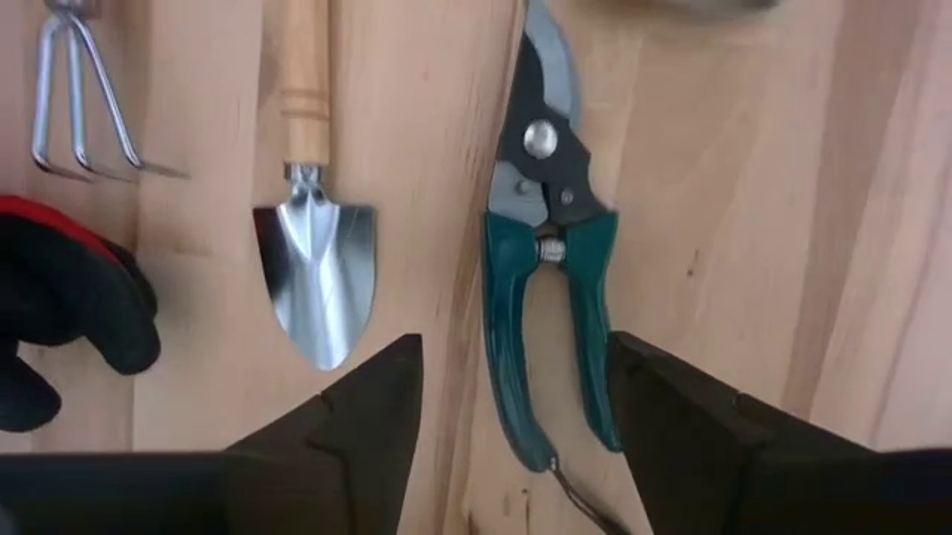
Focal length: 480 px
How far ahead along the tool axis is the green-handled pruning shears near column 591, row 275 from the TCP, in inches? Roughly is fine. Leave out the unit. 3
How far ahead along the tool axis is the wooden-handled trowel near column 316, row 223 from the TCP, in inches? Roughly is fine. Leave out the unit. 3
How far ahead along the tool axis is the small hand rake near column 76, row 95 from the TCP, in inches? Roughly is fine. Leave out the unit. 3
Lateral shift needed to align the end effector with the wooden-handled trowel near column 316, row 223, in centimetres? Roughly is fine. left by 7
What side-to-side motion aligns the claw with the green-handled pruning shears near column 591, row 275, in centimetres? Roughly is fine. right by 3
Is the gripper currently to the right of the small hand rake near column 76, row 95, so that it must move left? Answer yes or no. Yes
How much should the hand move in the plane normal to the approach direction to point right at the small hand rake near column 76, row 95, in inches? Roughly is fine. left by 6, up by 2
